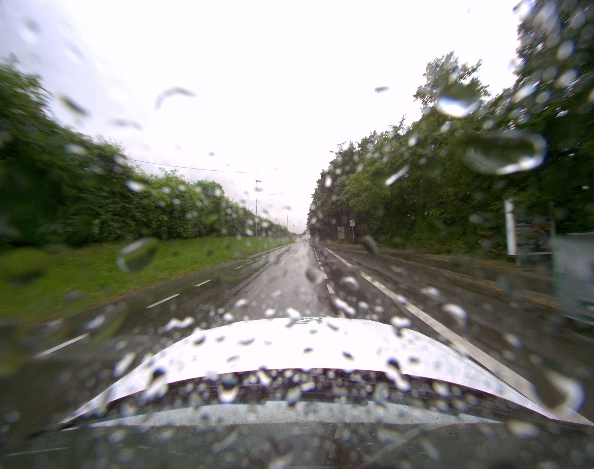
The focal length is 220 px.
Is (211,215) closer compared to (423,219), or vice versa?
(423,219)

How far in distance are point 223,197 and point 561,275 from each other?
1760cm

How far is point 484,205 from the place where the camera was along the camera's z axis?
32.3ft

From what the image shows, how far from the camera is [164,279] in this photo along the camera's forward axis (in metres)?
7.67

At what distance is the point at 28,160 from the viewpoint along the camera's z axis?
5.53 m

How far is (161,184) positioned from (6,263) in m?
7.55

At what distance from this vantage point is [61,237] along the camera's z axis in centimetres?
682

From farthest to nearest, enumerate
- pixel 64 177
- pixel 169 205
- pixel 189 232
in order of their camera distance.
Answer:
1. pixel 189 232
2. pixel 169 205
3. pixel 64 177

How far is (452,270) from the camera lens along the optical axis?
8058mm

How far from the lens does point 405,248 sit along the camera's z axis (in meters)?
16.5

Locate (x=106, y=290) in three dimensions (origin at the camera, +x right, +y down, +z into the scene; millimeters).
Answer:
(-4981, 1434, 5682)

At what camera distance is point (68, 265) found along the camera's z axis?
20.3ft

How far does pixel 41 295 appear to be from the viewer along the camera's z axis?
4.77 metres

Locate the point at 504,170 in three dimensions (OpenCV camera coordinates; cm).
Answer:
(746, -229, 818)

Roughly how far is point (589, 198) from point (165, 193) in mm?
15834

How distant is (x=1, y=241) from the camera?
5.52m

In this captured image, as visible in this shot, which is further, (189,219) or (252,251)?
(252,251)

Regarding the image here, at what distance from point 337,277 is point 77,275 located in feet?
24.5

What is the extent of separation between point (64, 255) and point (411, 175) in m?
14.9

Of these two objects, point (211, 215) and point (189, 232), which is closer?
point (189, 232)

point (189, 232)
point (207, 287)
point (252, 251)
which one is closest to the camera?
point (189, 232)

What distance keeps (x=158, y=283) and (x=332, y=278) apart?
5721mm

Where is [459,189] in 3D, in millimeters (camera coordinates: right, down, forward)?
(7024, -1901, 9840)
